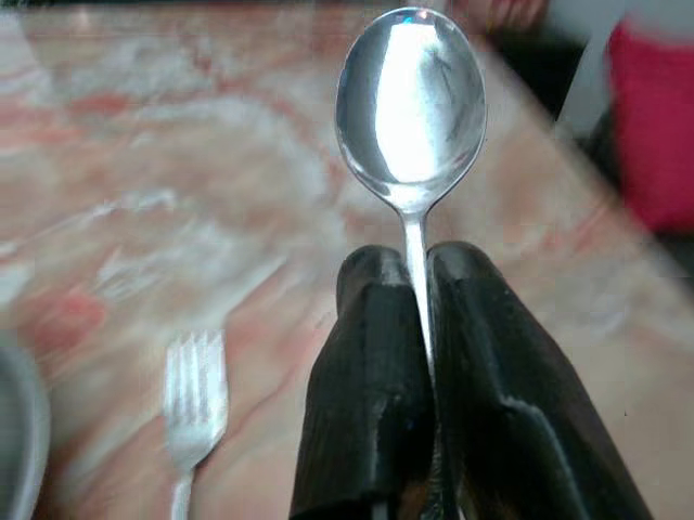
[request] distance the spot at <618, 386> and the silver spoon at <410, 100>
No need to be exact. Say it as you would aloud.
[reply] Seventeen centimetres
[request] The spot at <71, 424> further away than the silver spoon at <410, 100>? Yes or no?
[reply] Yes
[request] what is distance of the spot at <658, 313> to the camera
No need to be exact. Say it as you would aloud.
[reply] Twenty-three centimetres
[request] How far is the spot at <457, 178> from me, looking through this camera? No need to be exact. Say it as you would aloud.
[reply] Eleven centimetres
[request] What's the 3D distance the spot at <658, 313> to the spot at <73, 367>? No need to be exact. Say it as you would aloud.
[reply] Thirty centimetres
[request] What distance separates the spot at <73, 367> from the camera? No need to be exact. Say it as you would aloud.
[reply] Twenty-one centimetres
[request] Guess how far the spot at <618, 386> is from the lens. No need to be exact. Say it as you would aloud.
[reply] Twenty centimetres
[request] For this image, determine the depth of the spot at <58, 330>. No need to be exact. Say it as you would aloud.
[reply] Twenty-two centimetres
